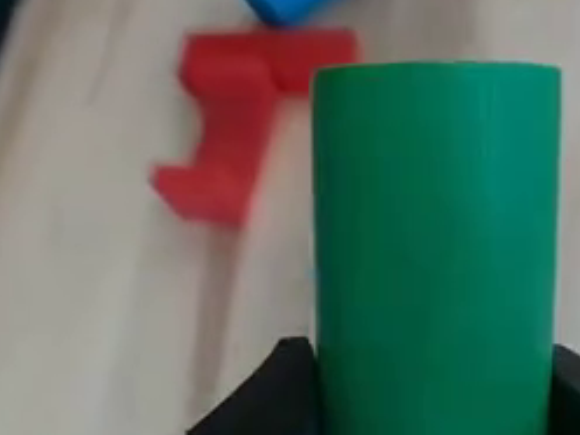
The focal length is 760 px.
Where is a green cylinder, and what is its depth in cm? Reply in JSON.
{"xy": [436, 132], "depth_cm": 7.8}
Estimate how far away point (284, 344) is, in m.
0.10
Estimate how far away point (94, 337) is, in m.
0.29
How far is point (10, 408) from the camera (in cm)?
28.6
